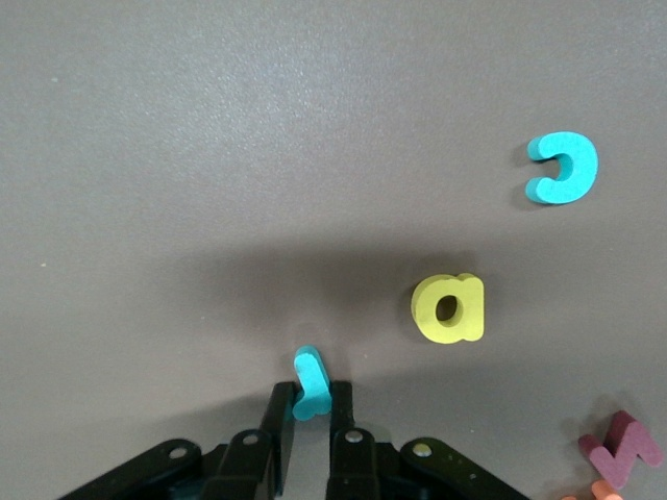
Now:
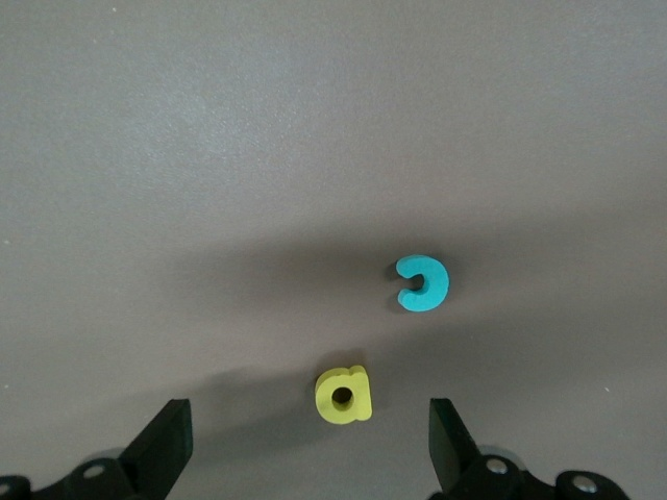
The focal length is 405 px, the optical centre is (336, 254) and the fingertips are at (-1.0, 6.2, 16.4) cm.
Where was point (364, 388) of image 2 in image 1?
[476, 298]
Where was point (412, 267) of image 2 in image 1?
[552, 145]
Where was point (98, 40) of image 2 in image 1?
out of view
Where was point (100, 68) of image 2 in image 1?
out of view
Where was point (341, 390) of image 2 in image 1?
[447, 300]
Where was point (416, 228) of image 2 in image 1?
[557, 96]
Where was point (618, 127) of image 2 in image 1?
out of view
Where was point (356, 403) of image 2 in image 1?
[466, 318]
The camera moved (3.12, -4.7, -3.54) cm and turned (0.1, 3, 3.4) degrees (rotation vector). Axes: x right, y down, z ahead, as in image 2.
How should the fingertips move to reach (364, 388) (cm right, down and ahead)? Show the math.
Same point in image 1: (476, 298)
Lens distortion: small
Corrected for the turn = (476, 298) rotated by (-0.1, -3, -3.4) degrees = (455, 290)
Disparity in y = 290 − 388 = -98 px
Pixels from centre = 290 − 254 = 36 px
Depth = (focal length × move down − pixels from centre × move ahead) ÷ disparity = (405 × (-4.7) − 36 × (-3.54)) ÷ (-98) = (-1903.5 − (-127.44)) ÷ (-98) = -1776.06 ÷ (-98) = 18.1 cm
Right of the camera = (x − centre x) × depth ÷ focal length = (364 − 336) × 18.1 ÷ 405 = 1.3 cm
Down from the camera = (y − centre y) × depth ÷ focal length = (388 − 254) × 18.1 ÷ 405 = 6.0 cm
Offset = (right, down, depth) − fingertips = (1.3, 6.0, 18.1) − (-1.0, 6.2, 16.4) = (2.3, -0.2, 1.7) cm
Between the fingers? no
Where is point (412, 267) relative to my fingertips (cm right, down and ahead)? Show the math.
Same point in image 1: (552, 145)
Lens distortion: small
Corrected for the turn = (552, 145) rotated by (-0.1, -3, -3.4) degrees = (519, 137)
Disparity in y = 137 − 267 = -130 px
Pixels from centre = 137 − 254 = -117 px
Depth = (focal length × move down − pixels from centre × move ahead) ÷ disparity = (405 × (-4.7) − (-117) × (-3.54)) ÷ (-130) = (-1903.5 − 414.18) ÷ (-130) = -2317.68 ÷ (-130) = 17.8 cm
Right of the camera = (x − centre x) × depth ÷ focal length = (412 − 336) × 17.8 ÷ 405 = 3.3 cm
Down from the camera = (y − centre y) × depth ÷ focal length = (267 − 254) × 17.8 ÷ 405 = 0.6 cm
Offset = (right, down, depth) − fingertips = (3.3, 0.6, 17.8) − (-1.0, 6.2, 16.4) = (4.3, -5.6, 1.4) cm
Between the fingers? no
